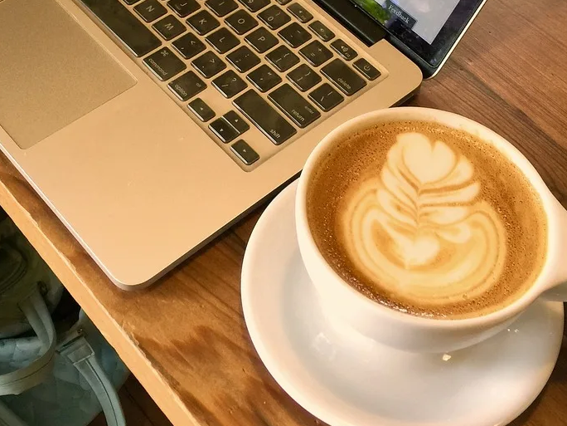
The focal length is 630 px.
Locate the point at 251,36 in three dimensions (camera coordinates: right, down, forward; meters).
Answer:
(-0.02, -0.14, 0.49)

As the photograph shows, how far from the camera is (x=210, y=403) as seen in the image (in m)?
0.36

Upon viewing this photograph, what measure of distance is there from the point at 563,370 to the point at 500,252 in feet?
0.32

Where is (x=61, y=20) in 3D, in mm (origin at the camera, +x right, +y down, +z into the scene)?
(-172, -150, 499)

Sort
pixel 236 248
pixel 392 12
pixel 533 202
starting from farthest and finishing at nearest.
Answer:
1. pixel 392 12
2. pixel 236 248
3. pixel 533 202

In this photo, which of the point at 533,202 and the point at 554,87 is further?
the point at 554,87

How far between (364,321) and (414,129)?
13 centimetres

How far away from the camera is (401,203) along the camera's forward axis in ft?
1.20

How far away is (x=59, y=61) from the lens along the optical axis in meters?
0.47

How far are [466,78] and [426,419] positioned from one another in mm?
305

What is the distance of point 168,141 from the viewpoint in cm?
44

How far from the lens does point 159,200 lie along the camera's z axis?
407 millimetres

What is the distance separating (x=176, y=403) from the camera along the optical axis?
0.36 meters

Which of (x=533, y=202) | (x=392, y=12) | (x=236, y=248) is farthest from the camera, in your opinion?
(x=392, y=12)

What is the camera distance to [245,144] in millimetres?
432

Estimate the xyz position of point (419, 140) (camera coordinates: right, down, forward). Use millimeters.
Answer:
(85, -45, 384)

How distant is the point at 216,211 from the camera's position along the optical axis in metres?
0.41

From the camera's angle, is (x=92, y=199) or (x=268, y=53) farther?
(x=268, y=53)

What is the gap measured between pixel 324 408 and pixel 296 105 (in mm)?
219

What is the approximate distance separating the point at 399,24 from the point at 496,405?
30 centimetres

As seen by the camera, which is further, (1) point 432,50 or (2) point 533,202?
(1) point 432,50

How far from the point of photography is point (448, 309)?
1.05ft
